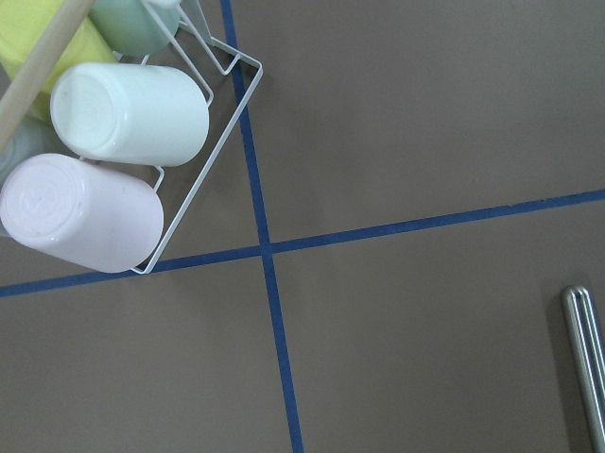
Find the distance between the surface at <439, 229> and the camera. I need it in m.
0.413 m.
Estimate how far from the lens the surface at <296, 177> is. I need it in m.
0.417 m.
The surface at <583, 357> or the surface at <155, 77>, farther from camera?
The surface at <583, 357>.
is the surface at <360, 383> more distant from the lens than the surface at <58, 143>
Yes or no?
Yes.
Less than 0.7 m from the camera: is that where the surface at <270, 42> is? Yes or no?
Yes.
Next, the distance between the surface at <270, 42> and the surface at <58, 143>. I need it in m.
0.228 m.
